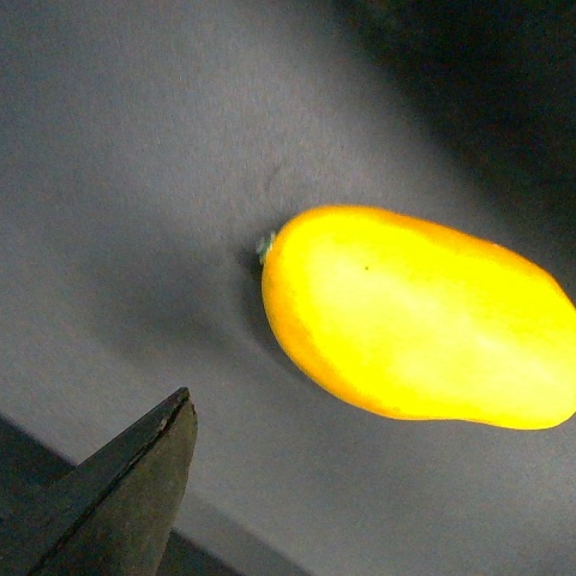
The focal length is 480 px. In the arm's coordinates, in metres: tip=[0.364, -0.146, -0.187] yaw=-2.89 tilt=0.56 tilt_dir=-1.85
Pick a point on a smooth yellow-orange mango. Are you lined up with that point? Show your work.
Smooth yellow-orange mango: at (412, 317)
Going straight down, the gripper lands at: (338, 372)
Error right in the image ≈ 0.017 m
Error up in the image ≈ 0.015 m
Image right, in the arm's axes = (cos(yaw), sin(yaw)) = (cos(-2.89), sin(-2.89)) = (-0.969, -0.249)
Image up, in the arm's axes = (-sin(yaw), cos(yaw)) = (0.249, -0.969)
Move = error right × image right + error up × image up = 0.017 × (-0.969, -0.249) + 0.015 × (0.249, -0.969) = (-0.013, -0.019) m
New position = tip + move = (0.364, -0.146) + (-0.013, -0.019) = (0.351, -0.165) m
Distance to move = √((-0.013)² + (-0.019)²) = 0.023 m
Lined up (within 0.02 m)? 0.023 ≥ 0.02, so no
